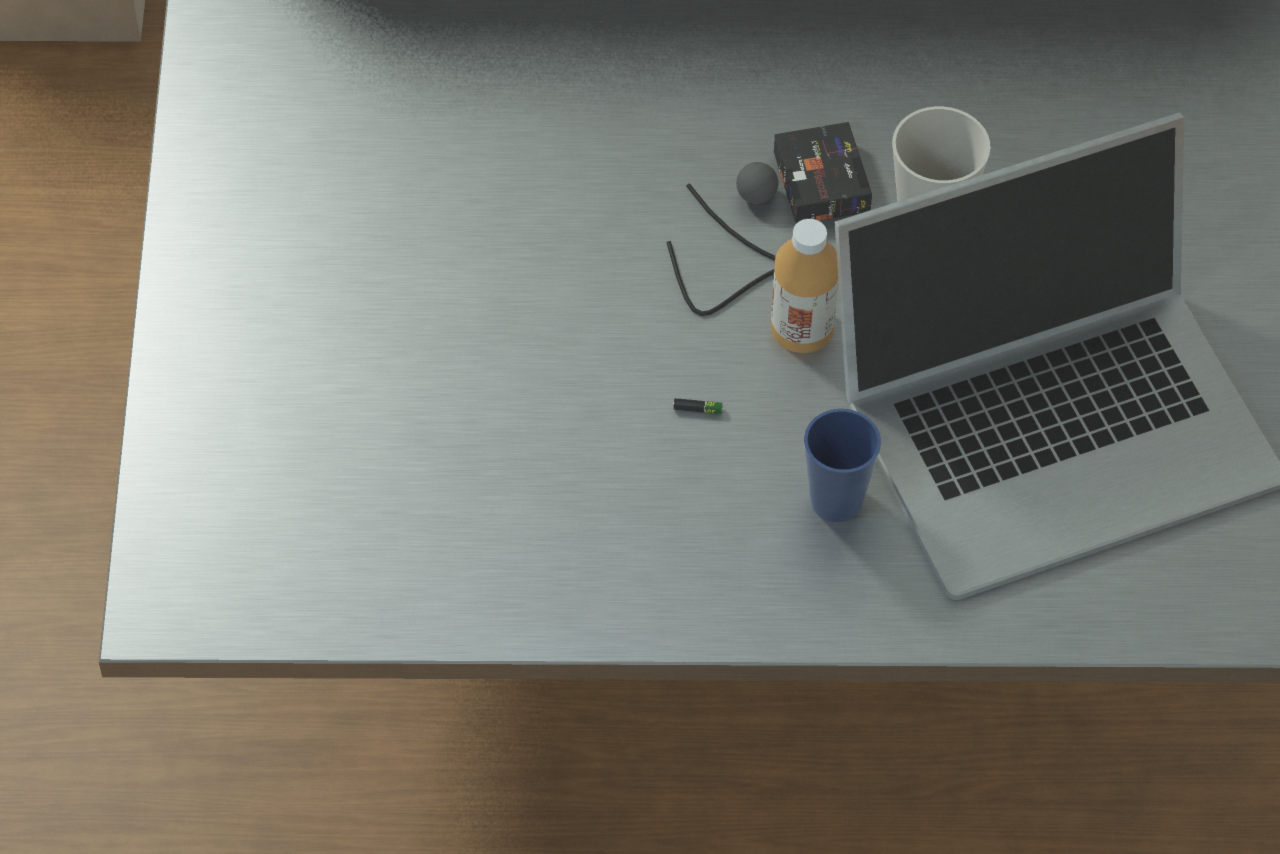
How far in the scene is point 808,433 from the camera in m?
2.99

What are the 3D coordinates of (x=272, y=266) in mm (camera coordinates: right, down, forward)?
(-343, -150, 3205)

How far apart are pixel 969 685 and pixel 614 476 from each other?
84.1 cm

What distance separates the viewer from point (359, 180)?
3.26 meters

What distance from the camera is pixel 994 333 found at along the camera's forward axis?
3.12 meters

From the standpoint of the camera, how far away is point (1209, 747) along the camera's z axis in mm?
3743

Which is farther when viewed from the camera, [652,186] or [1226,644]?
[652,186]

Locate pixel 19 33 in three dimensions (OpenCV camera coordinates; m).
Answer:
(-0.772, -0.489, 4.275)

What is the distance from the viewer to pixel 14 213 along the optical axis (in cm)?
414.0

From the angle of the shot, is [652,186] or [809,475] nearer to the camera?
[809,475]

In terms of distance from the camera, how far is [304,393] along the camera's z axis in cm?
312.5

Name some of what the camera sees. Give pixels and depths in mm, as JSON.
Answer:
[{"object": "box", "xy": [822, 172], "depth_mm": 3236}, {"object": "bottle", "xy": [805, 289], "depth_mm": 3073}]

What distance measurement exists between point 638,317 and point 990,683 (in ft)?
2.69

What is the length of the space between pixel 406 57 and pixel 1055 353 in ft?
2.31

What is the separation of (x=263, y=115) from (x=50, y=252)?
87.7 centimetres

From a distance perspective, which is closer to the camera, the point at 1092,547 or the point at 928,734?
the point at 1092,547

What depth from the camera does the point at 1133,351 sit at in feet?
10.31

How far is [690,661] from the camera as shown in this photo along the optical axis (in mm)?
2971
